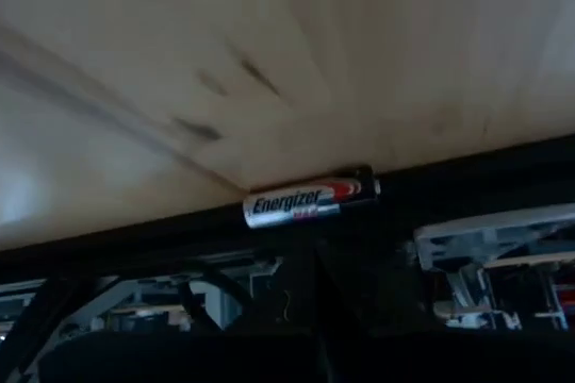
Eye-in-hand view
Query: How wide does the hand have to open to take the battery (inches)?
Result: 0.5 inches.
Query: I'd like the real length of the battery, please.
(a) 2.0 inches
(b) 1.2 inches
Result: (a)
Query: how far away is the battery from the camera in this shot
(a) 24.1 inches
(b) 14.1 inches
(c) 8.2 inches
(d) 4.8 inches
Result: (d)
